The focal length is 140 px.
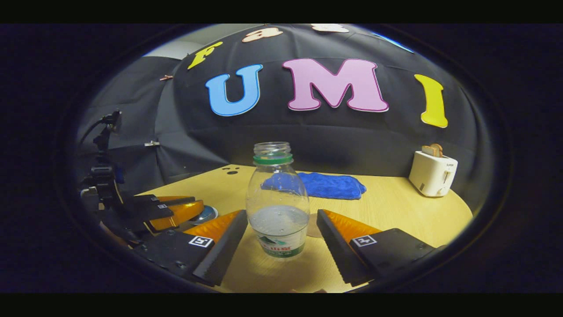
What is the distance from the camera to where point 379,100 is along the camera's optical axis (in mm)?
392

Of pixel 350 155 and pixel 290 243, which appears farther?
pixel 350 155

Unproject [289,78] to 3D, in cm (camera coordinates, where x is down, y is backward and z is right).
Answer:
(-38.8, -48.2, 2.9)

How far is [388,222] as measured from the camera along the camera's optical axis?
232 millimetres

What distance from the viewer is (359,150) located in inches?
20.54

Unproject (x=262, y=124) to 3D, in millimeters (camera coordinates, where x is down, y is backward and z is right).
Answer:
(-193, -618, -91)

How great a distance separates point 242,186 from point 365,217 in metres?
0.469

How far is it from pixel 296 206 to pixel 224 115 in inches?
27.26

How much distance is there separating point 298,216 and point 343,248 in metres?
0.072

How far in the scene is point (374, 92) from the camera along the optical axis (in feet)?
1.264

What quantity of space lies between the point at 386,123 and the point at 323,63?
367mm

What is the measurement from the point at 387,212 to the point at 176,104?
4.514 ft

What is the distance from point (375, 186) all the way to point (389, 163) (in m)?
0.160

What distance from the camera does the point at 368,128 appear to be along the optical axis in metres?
0.464

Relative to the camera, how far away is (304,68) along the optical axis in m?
0.439

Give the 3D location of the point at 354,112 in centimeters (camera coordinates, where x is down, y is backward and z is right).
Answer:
(-21.5, -45.7, 27.4)

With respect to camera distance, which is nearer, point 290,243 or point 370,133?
point 290,243

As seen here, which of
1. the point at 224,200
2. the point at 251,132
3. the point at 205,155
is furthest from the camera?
the point at 205,155

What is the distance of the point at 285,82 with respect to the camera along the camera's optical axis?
49.5cm

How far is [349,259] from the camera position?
0.062 m

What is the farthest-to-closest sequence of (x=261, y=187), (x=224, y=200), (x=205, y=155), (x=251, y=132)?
1. (x=205, y=155)
2. (x=251, y=132)
3. (x=224, y=200)
4. (x=261, y=187)

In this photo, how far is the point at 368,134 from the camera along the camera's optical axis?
47.5 centimetres

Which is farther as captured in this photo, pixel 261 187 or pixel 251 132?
pixel 251 132
